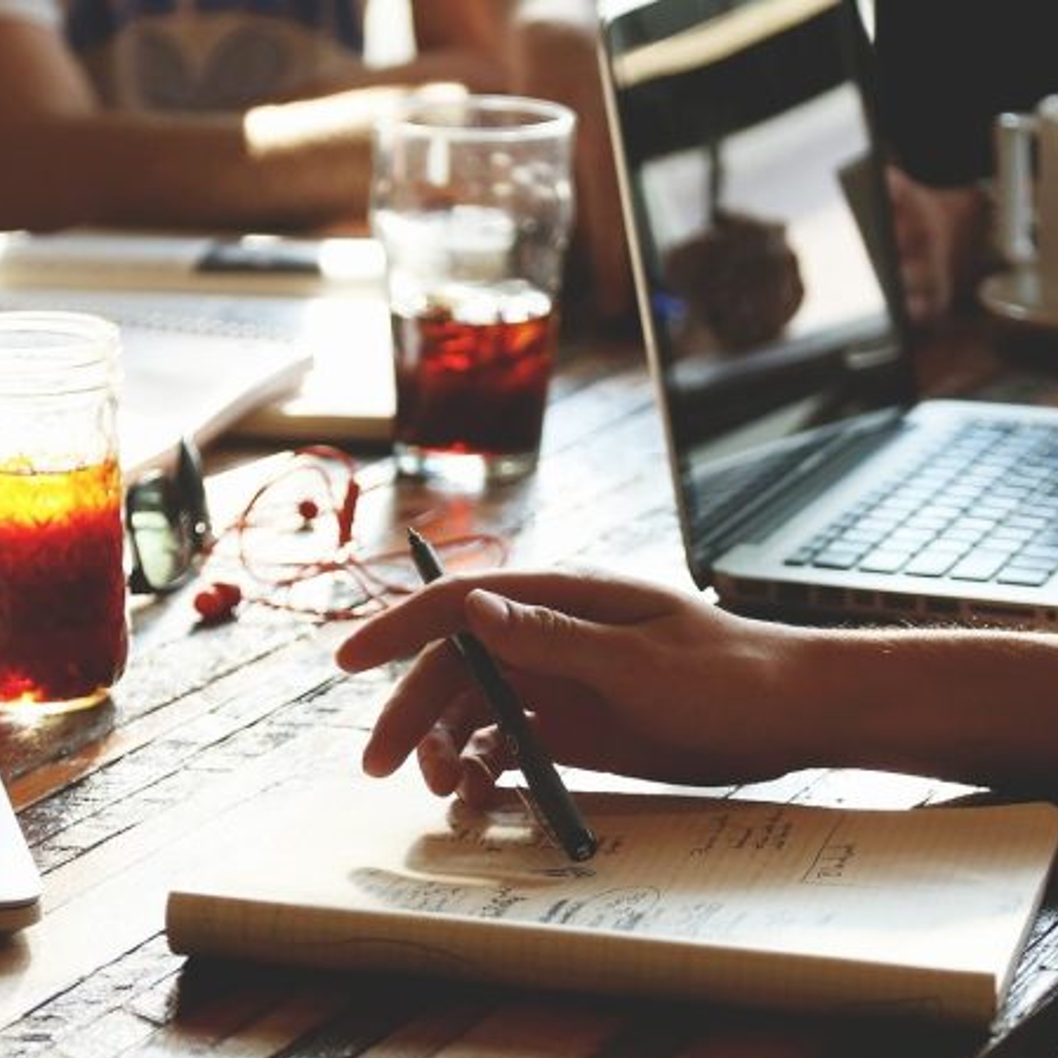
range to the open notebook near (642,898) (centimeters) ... 111.7
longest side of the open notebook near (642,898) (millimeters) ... 257
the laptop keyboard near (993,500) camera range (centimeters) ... 150.0
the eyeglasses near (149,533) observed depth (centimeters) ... 143.6
